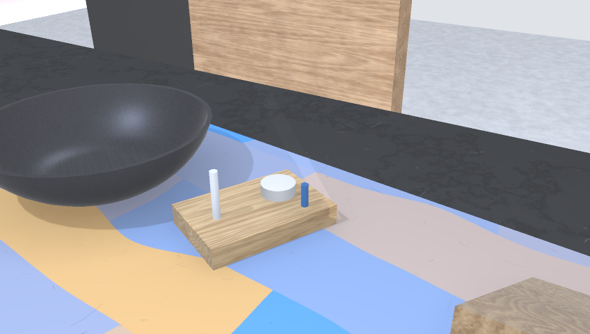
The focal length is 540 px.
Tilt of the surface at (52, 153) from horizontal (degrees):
33
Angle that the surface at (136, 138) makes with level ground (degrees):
33
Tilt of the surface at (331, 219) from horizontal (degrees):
90
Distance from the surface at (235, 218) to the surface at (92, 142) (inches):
6.2
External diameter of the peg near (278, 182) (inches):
0.8
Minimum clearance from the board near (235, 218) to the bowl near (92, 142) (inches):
0.7
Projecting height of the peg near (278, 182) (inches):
0.3
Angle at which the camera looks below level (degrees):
27
